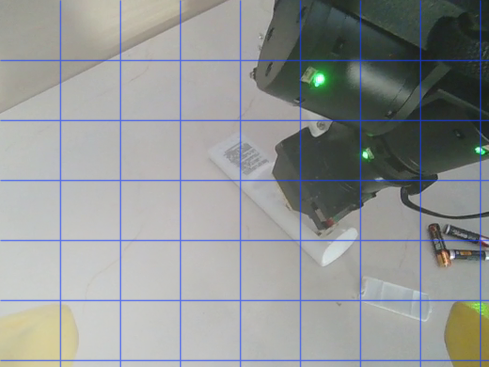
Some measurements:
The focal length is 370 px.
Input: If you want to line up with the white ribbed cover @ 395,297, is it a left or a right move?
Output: Right
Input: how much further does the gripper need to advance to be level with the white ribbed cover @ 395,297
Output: ~18.2 cm
